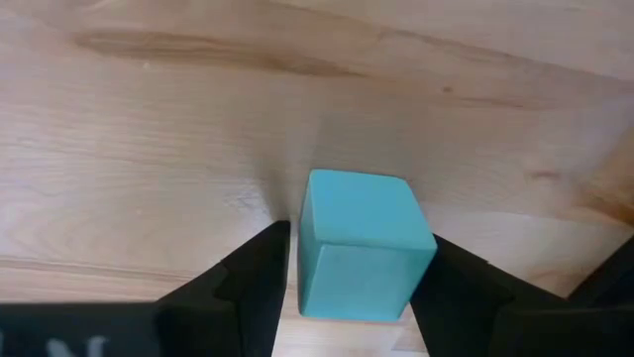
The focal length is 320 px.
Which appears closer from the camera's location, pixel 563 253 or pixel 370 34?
pixel 370 34

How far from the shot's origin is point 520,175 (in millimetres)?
98

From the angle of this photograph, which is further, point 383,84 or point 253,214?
point 253,214

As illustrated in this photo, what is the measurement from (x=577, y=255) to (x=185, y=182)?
14.3 centimetres

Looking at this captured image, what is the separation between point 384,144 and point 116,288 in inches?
4.36

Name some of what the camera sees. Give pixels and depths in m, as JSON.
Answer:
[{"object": "teal block", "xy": [362, 238], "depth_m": 0.074}]

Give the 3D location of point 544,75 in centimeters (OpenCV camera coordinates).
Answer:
(5.8, -2.5, 8.0)

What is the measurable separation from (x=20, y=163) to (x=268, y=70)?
0.243ft

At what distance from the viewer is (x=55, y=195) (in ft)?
0.308

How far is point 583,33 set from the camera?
0.075 m

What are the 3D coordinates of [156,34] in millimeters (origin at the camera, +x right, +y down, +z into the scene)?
(-35, -31, 70)

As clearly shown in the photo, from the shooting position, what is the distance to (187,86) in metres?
0.078

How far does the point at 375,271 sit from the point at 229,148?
0.164ft

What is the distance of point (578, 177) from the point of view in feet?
0.326

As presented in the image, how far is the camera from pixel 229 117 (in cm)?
8.3

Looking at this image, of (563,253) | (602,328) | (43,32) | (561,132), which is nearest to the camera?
(602,328)

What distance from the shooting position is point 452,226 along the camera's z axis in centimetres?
10.9

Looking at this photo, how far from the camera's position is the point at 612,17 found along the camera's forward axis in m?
0.073
